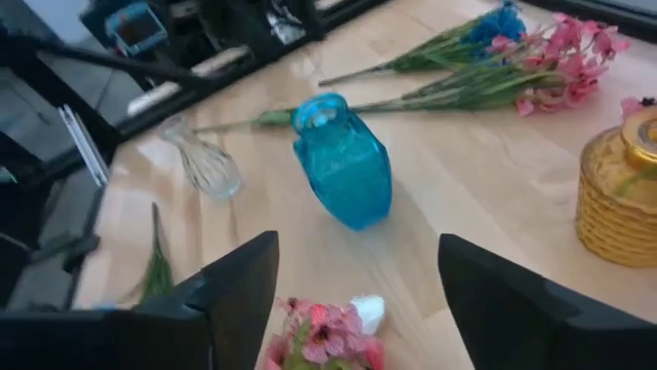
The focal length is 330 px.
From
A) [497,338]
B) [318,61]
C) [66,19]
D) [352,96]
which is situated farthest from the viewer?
[66,19]

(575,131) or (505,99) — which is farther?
(505,99)

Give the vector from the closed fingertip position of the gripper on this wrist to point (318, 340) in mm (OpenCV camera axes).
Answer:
(-18, 75, 92)

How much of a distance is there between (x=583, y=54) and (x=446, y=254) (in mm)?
333

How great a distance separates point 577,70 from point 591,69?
0.036 feet

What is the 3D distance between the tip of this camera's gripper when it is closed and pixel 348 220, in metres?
0.193

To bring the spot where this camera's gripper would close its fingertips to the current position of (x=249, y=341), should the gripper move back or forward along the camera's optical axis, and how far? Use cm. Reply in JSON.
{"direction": "back", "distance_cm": 3.1}

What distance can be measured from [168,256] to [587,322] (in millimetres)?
427

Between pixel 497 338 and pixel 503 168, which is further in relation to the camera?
pixel 503 168

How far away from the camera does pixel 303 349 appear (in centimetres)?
19.5

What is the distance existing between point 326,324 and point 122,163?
56.9 centimetres

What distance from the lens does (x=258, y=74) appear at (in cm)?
64.5

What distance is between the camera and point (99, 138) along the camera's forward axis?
63.0 centimetres

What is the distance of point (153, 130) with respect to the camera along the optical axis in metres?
0.655

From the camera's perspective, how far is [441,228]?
29.7 cm

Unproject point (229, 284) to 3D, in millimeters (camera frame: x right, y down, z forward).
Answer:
(-21, 20, 67)

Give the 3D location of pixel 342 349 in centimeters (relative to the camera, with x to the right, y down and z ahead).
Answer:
(0.7, 10.1, 20.4)

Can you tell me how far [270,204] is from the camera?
39.8 cm

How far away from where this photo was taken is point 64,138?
10.524 ft

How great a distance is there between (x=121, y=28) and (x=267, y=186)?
239.6 centimetres

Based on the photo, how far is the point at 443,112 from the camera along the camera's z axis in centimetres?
39.1

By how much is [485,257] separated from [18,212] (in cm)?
308.0

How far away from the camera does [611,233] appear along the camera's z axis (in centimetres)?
21.1

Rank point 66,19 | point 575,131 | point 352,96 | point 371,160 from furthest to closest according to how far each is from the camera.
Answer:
point 66,19
point 352,96
point 575,131
point 371,160

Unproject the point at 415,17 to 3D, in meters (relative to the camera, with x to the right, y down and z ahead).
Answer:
(0.145, -0.288, 0.562)

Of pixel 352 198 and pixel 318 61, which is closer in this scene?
pixel 352 198

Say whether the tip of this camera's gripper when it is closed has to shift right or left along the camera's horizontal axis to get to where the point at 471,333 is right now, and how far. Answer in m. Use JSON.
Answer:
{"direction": "right", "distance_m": 0.026}
